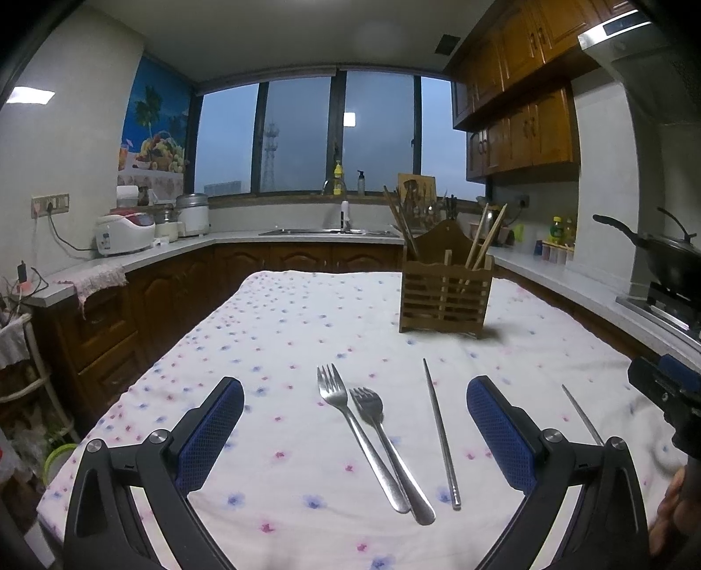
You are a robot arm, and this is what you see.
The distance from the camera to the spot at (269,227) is 6.6 feet.
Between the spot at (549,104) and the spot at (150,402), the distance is 5.4 feet.
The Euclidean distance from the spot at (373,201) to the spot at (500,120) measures 3.6 feet.
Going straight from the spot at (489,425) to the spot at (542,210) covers 6.0 feet.
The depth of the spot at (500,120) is 4.3 feet.
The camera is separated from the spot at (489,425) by 0.3 feet.
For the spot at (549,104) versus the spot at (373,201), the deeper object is the spot at (373,201).
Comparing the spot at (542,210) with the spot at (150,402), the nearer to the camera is the spot at (150,402).
